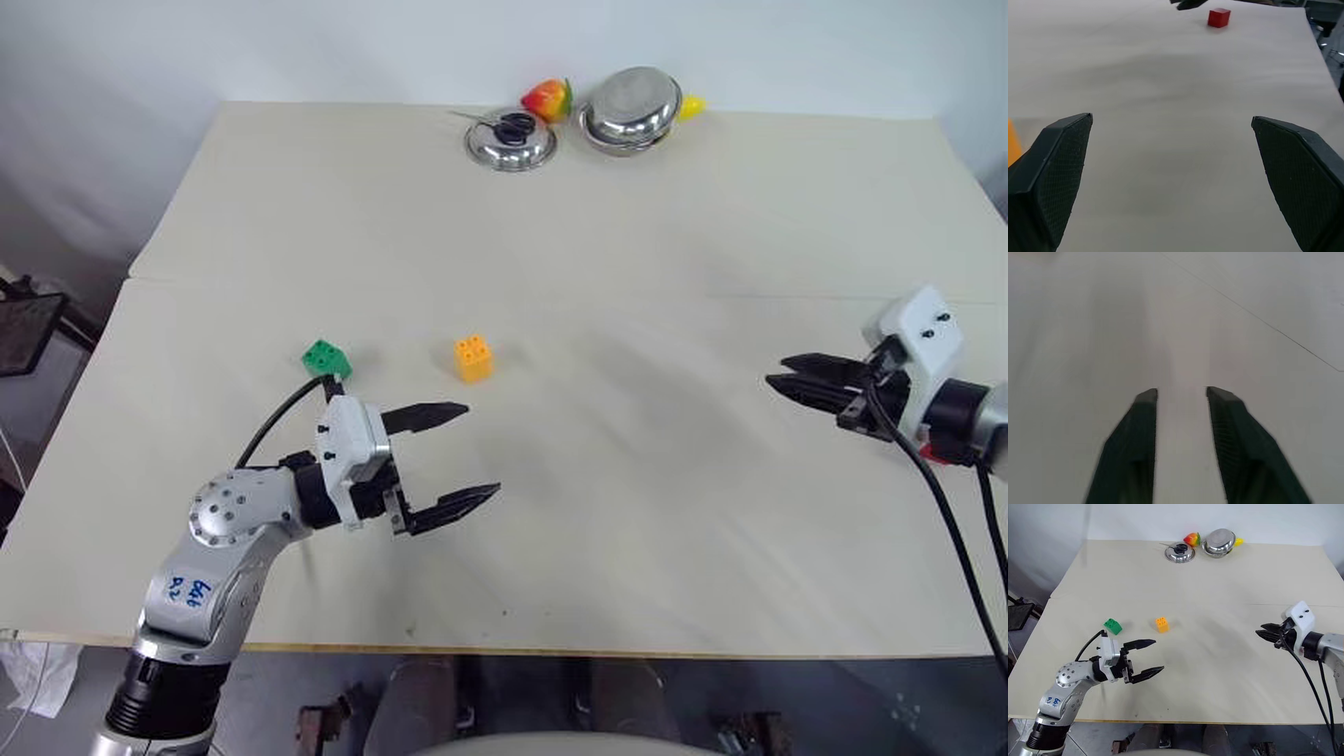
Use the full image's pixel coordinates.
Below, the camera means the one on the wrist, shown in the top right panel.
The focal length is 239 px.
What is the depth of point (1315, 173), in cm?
6.4
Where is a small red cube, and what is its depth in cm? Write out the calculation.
Location: (1218, 17)
Edge pixels: (1208, 16), (1229, 20)
Size in the image = √((1229 − 1208)² + (20 − 16)²) = 21 px
Physical size ≈ 4.5 cm
Distance = focal length × physical size / size in the image = 239 × 4.5 / 21 = 51.2 cm
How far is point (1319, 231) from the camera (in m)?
0.06
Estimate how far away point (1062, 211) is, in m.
0.07
